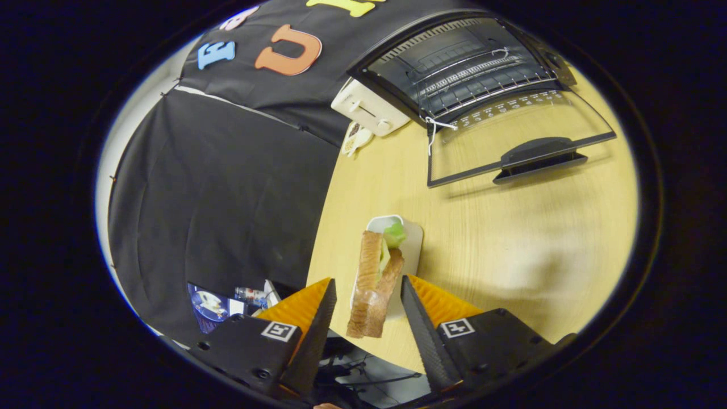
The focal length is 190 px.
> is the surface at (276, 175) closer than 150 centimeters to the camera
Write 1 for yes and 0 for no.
1
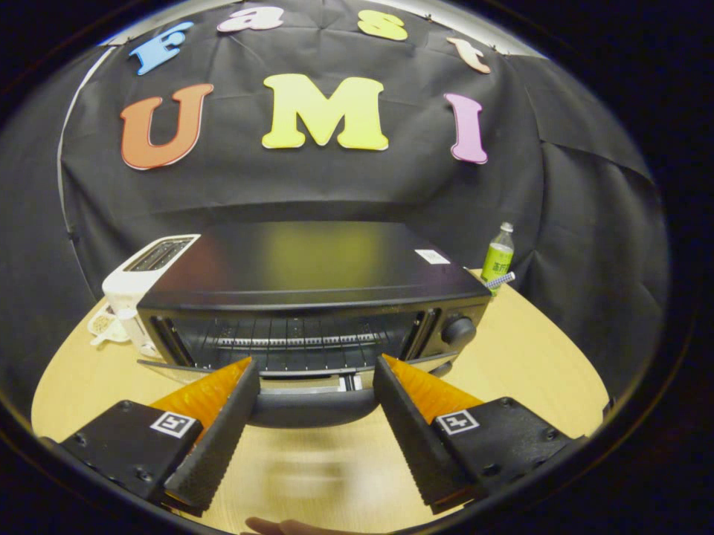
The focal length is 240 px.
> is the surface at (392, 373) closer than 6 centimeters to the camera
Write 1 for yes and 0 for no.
0
